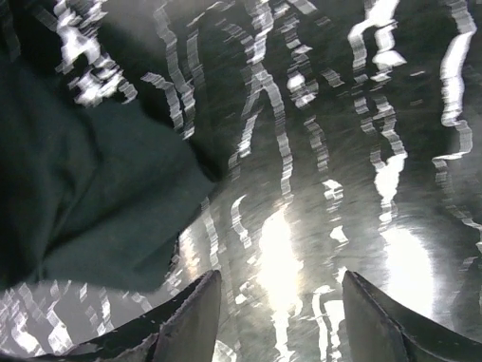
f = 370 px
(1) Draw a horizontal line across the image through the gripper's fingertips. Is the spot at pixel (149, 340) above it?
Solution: no
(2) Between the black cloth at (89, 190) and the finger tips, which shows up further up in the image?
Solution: the black cloth at (89, 190)
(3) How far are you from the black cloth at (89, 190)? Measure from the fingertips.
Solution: ~21.6 cm
